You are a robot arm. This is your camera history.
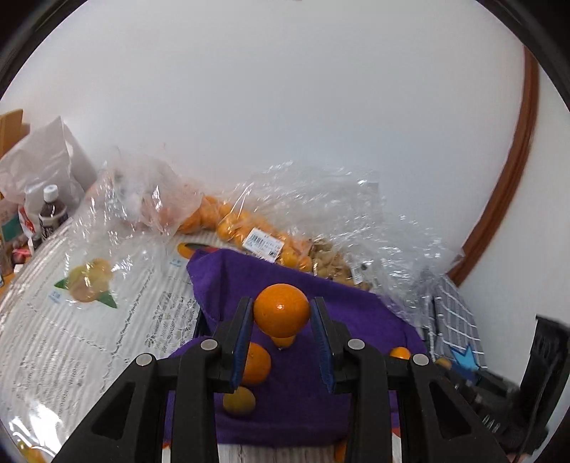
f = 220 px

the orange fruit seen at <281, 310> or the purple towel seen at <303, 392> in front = orange fruit
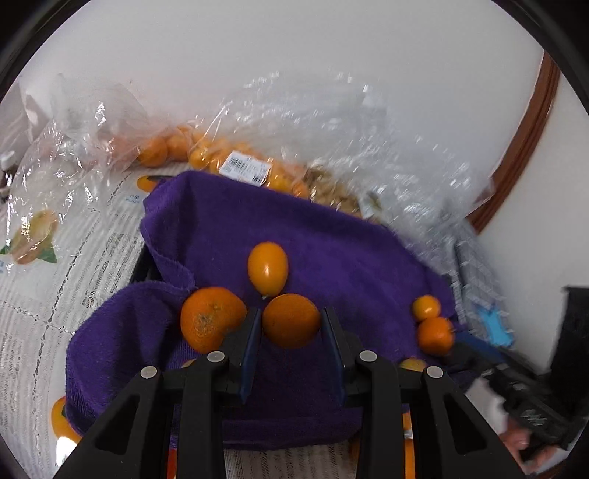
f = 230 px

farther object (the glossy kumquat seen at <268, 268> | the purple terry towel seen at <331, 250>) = purple terry towel
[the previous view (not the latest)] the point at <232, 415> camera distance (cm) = 13.6
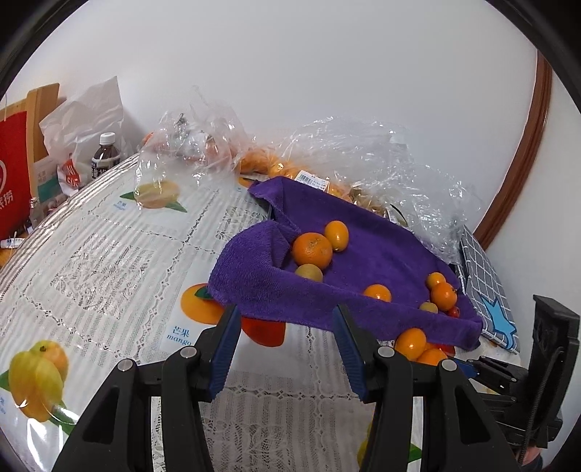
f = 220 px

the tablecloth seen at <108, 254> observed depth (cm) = 14.9
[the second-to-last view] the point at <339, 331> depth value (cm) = 9.6
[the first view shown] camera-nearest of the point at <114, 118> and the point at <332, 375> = point at <332, 375>
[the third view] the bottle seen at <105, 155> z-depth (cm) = 26.2
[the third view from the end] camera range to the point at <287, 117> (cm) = 34.7
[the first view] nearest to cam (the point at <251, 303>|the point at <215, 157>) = point at <251, 303>
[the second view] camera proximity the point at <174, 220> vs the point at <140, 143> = point at <174, 220>
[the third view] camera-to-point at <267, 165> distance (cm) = 39.7
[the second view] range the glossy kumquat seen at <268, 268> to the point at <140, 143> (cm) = 20.7
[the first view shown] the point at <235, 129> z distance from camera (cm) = 35.1
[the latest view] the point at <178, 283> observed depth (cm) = 16.1
